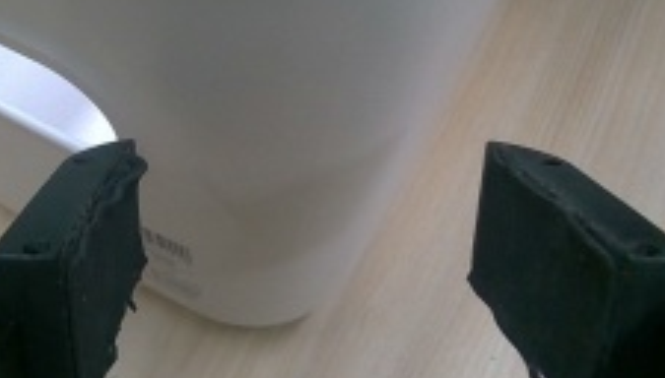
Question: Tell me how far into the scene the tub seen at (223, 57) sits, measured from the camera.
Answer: approximately 8.2 cm

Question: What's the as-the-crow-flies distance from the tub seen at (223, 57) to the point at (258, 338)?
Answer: approximately 13.2 cm

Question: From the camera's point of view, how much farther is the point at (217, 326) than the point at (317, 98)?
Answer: approximately 9.0 cm

